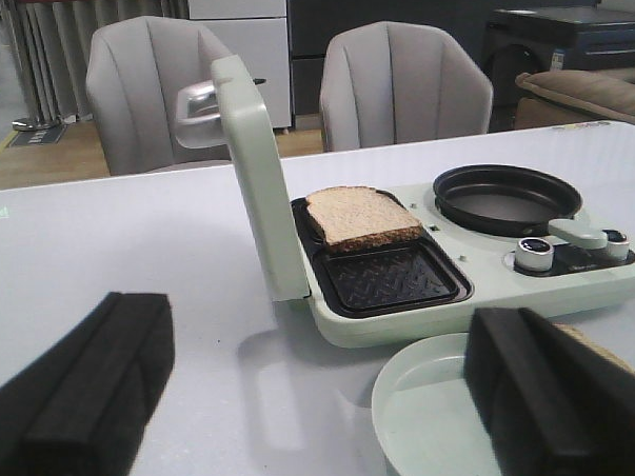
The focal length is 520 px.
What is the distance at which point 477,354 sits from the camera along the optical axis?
0.104m

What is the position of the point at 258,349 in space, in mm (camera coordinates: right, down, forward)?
(-55, 104, 493)

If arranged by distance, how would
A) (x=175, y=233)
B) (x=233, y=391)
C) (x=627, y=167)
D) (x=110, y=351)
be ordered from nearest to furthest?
(x=110, y=351)
(x=233, y=391)
(x=175, y=233)
(x=627, y=167)

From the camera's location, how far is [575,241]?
470mm

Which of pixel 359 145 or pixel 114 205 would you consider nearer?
pixel 114 205

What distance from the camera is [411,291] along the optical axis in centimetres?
47.3

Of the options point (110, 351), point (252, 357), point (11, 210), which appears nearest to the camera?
point (110, 351)

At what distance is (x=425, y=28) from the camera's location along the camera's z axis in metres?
1.417

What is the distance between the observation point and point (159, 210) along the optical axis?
76.2 cm

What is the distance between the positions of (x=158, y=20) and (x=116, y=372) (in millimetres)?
1775

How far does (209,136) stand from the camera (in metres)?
0.366

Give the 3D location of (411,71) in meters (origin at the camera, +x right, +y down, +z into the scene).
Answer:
(0.260, -0.464, 1.417)

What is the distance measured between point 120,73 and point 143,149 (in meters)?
0.238

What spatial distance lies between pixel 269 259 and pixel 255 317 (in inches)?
6.54

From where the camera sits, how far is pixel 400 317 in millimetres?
440

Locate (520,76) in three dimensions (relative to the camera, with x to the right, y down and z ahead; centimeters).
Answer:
(74.6, -59.4, 187.7)

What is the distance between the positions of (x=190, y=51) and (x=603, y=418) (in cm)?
174.1

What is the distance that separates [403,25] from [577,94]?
26.23 inches

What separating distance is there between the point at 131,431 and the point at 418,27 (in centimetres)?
150.2

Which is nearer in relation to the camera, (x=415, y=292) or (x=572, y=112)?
(x=415, y=292)

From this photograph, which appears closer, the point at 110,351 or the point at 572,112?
the point at 110,351

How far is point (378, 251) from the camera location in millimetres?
533

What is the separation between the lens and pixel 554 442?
74 mm
